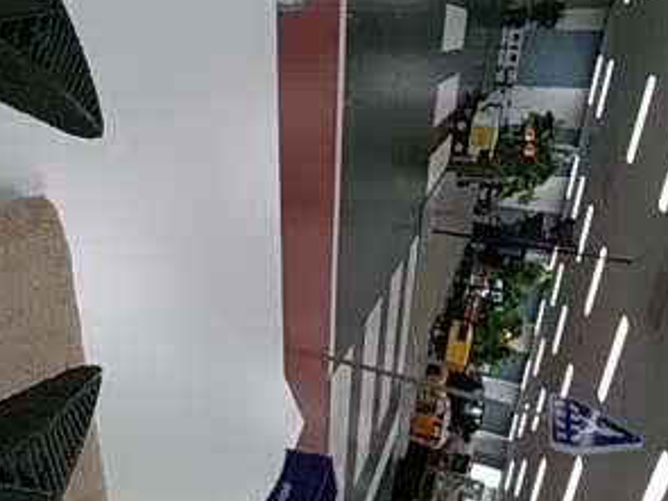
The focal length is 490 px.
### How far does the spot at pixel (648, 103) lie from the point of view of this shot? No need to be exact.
284 in.

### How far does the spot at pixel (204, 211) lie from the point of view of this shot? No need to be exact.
18 in.

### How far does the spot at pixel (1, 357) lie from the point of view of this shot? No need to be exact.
10 in.

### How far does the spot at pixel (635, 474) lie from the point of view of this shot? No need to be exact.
197 in.

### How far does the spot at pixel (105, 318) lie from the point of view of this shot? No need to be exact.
14 in.

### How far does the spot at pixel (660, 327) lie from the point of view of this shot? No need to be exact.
205 in.

